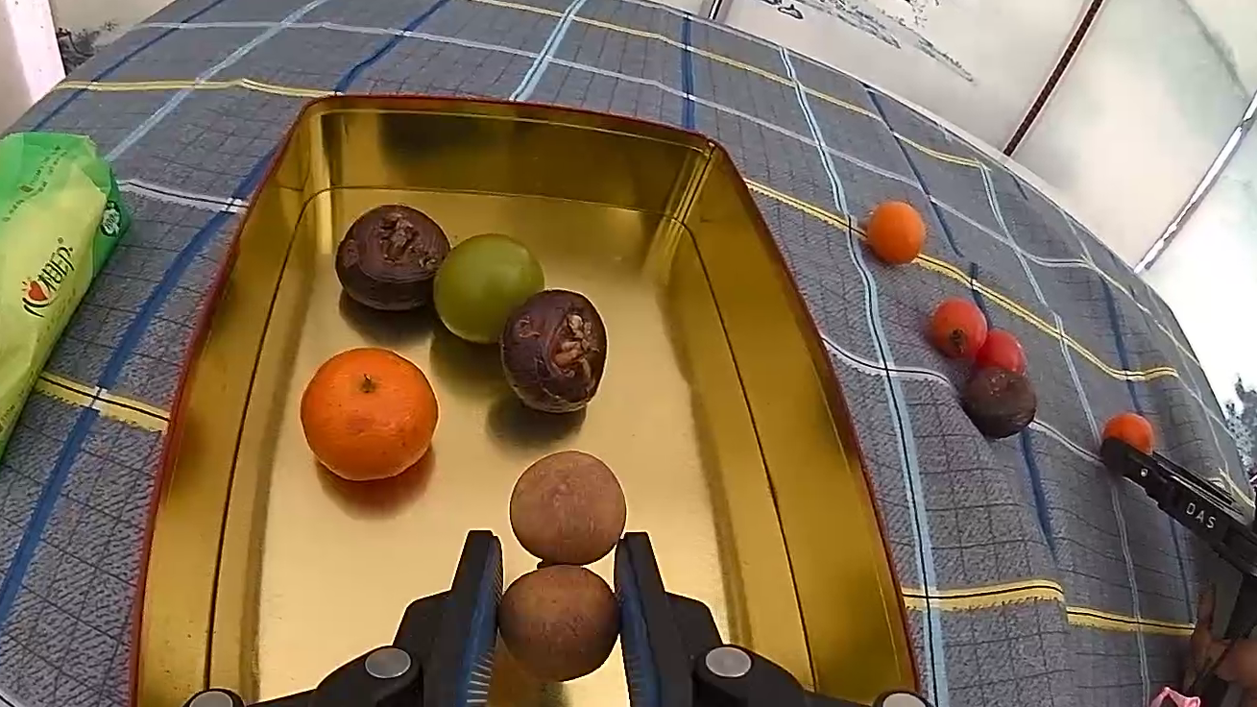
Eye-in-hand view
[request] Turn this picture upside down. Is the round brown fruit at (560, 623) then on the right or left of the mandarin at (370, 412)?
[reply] left
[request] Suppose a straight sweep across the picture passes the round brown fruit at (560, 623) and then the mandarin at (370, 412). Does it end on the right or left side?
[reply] left
